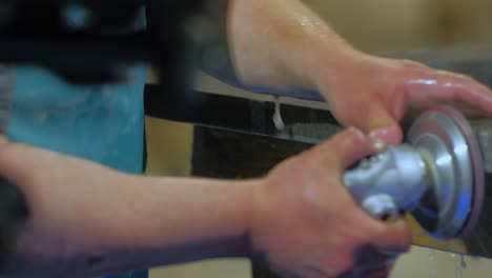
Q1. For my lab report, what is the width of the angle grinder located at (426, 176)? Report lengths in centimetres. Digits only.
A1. 11.0

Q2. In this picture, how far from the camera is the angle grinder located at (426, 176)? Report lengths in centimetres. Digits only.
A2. 76.6

